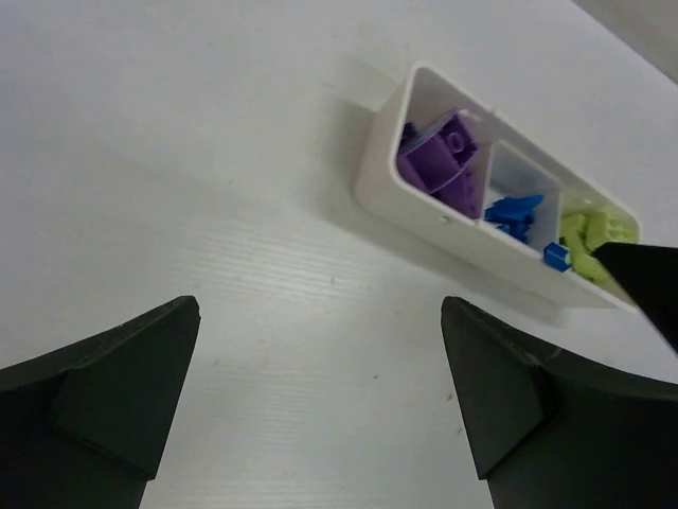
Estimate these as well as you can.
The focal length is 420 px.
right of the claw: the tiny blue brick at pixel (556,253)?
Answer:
Yes
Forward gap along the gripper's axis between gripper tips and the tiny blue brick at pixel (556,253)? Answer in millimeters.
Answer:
110 mm
